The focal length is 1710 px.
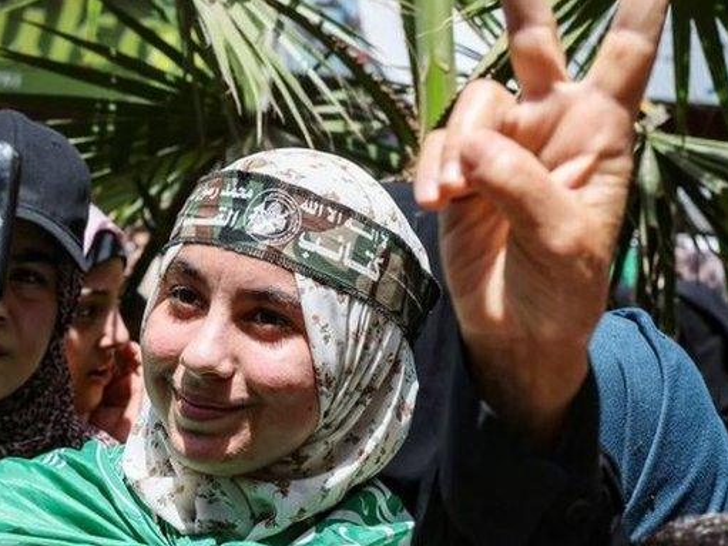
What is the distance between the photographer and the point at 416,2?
3.48 metres

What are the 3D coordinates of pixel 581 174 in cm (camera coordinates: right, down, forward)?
(16, -7, 126)

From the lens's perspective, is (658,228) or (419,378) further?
(658,228)

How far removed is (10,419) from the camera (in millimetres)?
2537

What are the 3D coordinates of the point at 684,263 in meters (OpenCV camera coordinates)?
(1.36, -0.04, 7.24)

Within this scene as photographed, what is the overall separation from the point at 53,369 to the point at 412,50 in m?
1.27

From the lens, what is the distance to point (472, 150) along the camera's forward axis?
123 centimetres

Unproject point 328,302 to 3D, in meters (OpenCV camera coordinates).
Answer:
(-0.04, 0.03, 1.93)

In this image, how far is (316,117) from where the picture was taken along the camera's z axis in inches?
145

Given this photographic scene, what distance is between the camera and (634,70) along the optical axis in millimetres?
1266

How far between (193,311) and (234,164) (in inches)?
8.0

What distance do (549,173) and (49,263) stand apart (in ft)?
4.65

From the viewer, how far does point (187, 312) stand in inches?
77.4

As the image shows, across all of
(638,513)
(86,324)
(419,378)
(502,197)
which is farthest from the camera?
(86,324)

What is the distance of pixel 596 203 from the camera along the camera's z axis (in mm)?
1265

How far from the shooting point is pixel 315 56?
374 cm

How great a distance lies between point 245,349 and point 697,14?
5.91ft

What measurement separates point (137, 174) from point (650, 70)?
2793 millimetres

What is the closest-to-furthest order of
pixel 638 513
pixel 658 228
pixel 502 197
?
pixel 502 197
pixel 638 513
pixel 658 228

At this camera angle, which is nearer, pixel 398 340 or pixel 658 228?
pixel 398 340

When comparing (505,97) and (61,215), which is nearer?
(505,97)

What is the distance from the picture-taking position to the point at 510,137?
1.29 metres

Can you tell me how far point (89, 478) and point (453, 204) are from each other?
870mm
